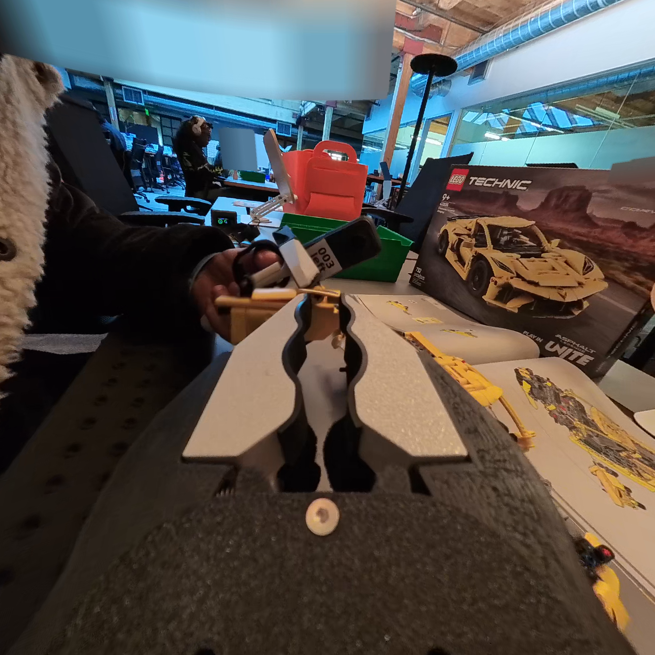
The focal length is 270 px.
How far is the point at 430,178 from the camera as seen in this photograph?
1.43 m

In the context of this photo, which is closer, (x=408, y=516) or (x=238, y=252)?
(x=408, y=516)

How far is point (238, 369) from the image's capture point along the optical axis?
0.288ft

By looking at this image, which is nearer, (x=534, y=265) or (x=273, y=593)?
(x=273, y=593)

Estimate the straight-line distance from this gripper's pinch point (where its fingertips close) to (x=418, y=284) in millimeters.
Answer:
553

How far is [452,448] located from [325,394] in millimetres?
227

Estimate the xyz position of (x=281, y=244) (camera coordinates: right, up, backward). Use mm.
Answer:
(-34, 62, -204)

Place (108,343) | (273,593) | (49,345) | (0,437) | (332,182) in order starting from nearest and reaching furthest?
1. (273,593)
2. (0,437)
3. (108,343)
4. (49,345)
5. (332,182)

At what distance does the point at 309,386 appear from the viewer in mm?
293

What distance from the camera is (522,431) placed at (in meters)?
0.21

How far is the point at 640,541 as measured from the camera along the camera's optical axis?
0.20 metres

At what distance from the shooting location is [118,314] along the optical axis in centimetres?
30.9

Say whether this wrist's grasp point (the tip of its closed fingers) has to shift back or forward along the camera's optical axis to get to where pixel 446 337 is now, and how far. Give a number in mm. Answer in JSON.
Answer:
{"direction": "forward", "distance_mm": 227}

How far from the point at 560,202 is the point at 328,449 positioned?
485mm

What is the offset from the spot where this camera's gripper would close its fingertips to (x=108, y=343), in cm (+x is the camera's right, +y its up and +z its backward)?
(-20.6, -3.0, -10.7)

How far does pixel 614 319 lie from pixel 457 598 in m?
0.48

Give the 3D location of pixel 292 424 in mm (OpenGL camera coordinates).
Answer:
(-9, -25, -71)

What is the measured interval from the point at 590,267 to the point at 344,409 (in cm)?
40.1

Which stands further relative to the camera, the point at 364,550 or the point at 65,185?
the point at 65,185

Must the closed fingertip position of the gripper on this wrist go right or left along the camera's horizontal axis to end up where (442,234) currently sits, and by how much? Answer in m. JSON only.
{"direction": "right", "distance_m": 0.247}

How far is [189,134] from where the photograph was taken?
263.3 cm

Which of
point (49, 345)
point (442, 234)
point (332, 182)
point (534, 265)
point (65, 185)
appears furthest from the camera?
point (332, 182)

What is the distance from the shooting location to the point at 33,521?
0.14 meters

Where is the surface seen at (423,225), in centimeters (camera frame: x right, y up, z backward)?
(45.5, 48.6, -130.6)

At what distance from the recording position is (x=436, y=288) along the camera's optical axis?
1.992 feet

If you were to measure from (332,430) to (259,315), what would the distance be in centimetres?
14.4

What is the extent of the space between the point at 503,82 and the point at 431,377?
6.14m
